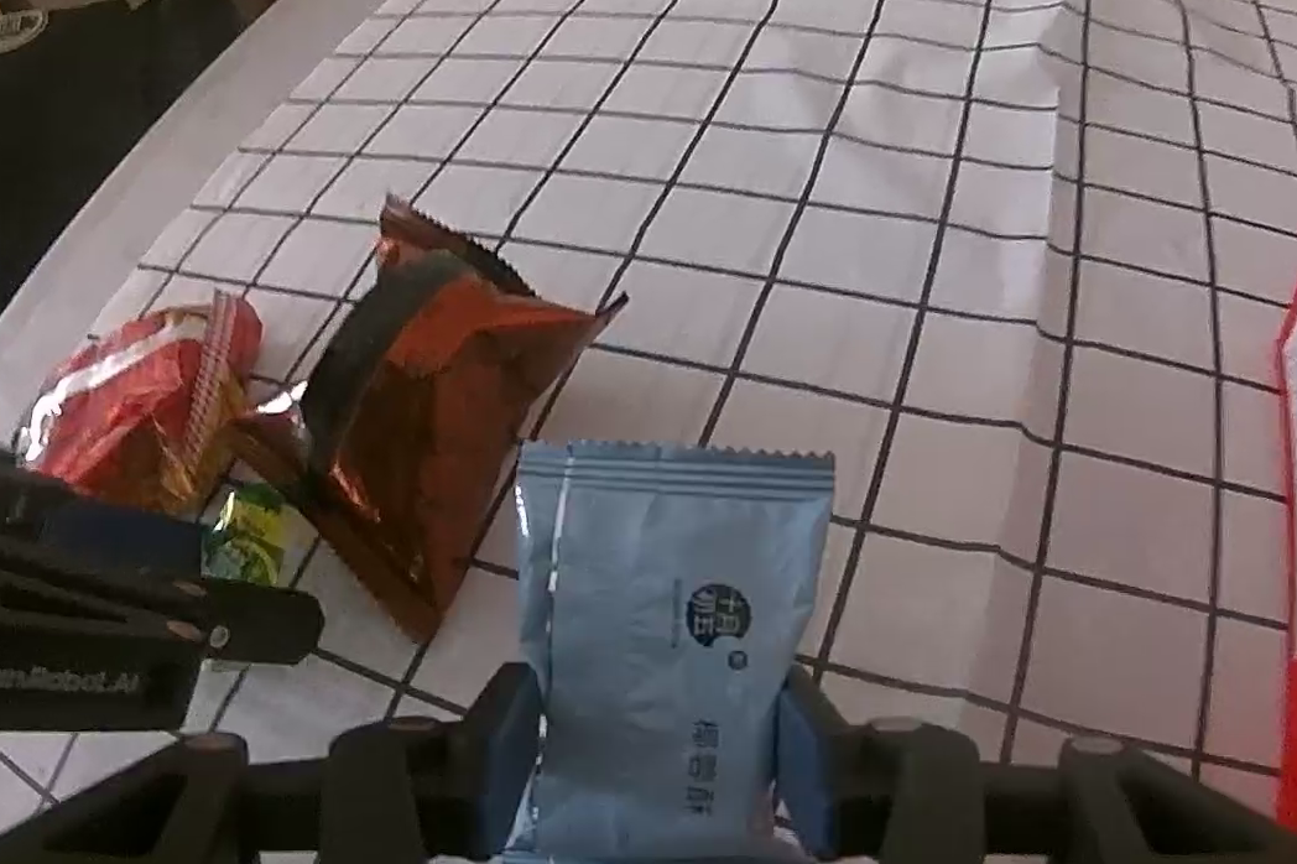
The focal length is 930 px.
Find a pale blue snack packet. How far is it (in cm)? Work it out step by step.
Pixel: (671, 567)
Endpoints: (532, 668), (782, 681)
Size in pixels = sqrt((782 - 532)^2 + (681 - 668)^2) = 250 px
Physical size: about 3.9 cm
Distance = focal length * physical size / size in pixels = 930 * 3.9 / 250 = 14.5 cm
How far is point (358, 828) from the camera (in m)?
0.072
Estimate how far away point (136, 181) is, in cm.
39.1
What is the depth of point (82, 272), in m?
0.356
